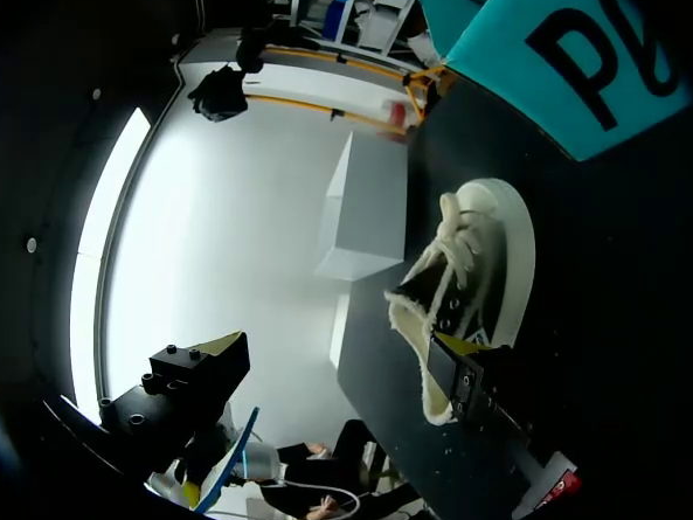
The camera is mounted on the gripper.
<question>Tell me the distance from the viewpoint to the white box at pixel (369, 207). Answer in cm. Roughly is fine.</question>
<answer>Roughly 49 cm from the viewpoint.</answer>
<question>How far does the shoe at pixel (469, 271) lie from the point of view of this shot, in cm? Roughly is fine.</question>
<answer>About 19 cm from the camera.</answer>
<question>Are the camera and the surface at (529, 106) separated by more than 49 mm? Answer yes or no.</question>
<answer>Yes.</answer>
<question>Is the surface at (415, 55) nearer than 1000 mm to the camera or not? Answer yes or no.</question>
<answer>No.</answer>
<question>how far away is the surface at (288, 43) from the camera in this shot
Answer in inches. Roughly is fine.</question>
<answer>About 53 in from the camera.</answer>
